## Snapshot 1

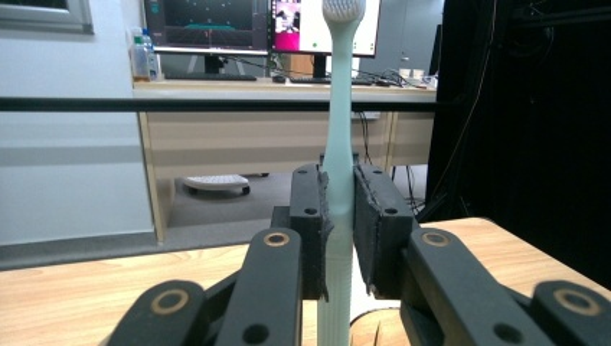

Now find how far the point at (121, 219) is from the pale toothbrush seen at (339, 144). About 5 feet.
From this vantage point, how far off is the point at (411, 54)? About 12 feet.
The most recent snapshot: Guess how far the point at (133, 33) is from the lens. About 4 feet.
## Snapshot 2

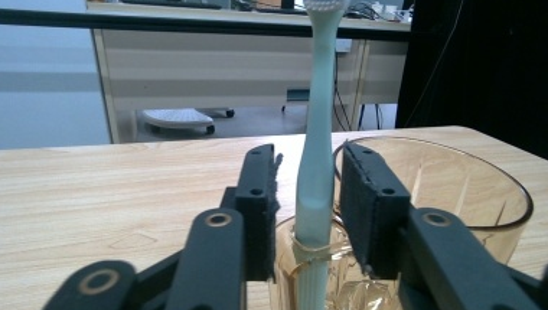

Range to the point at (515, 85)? About 4 feet.
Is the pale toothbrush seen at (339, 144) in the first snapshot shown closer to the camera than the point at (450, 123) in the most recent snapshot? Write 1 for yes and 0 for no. 1
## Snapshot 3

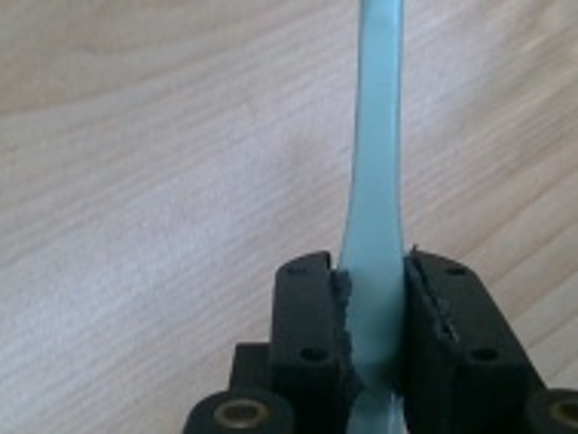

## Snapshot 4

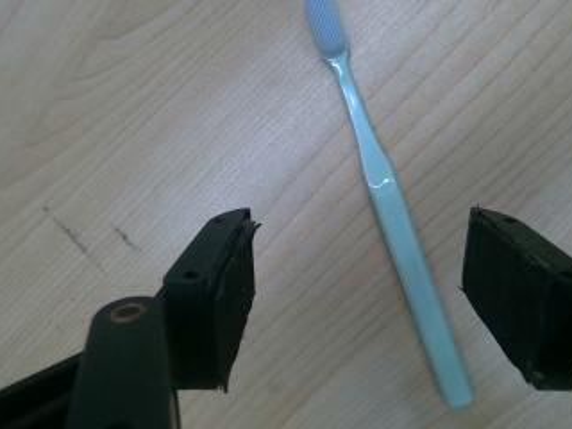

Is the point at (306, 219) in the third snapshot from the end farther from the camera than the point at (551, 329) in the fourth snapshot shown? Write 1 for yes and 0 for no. 1
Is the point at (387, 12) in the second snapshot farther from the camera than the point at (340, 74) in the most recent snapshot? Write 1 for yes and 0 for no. 1
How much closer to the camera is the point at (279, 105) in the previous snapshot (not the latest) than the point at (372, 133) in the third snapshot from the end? 1 foot.
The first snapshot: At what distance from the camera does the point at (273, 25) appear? About 5 feet.
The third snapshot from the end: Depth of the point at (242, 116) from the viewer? About 8 feet.
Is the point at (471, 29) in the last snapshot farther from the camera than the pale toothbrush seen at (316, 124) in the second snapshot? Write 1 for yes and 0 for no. 1
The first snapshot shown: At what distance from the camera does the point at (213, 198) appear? About 6 feet.
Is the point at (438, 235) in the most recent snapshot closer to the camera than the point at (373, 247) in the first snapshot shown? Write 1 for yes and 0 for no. 0
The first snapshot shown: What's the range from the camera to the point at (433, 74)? About 6 feet.
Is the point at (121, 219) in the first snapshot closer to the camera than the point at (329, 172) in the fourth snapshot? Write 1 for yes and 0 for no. 0
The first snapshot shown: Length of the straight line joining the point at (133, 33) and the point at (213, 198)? About 3 feet.
